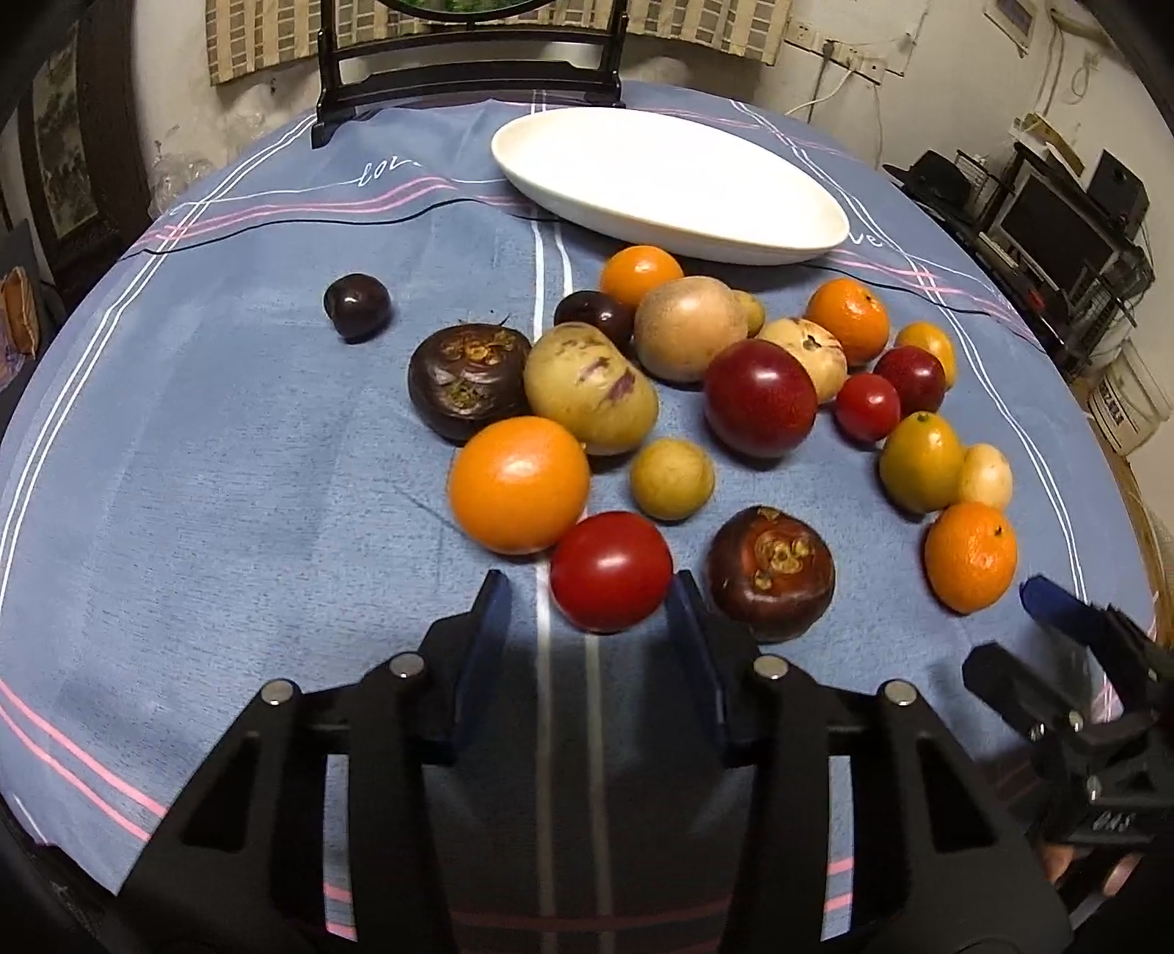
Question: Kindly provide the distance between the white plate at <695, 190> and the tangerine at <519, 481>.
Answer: 286 mm

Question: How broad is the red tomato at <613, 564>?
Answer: 32 mm

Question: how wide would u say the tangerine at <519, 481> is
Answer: 37 mm

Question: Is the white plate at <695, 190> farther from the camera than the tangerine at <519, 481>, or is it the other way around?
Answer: The white plate

